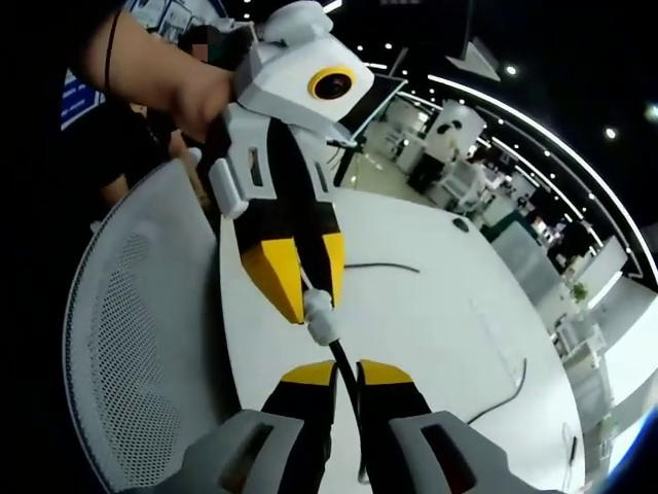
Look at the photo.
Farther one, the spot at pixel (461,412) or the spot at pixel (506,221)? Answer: The spot at pixel (506,221).
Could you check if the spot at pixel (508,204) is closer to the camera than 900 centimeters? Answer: Yep.
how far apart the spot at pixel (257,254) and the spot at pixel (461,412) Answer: Approximately 42.4 centimeters.
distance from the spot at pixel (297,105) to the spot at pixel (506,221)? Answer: Approximately 278.1 centimeters.
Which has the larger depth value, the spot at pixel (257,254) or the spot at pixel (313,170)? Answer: The spot at pixel (313,170).
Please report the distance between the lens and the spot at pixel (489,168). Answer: Approximately 289.8 centimeters.
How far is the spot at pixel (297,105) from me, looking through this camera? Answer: Approximately 10.3 centimeters.
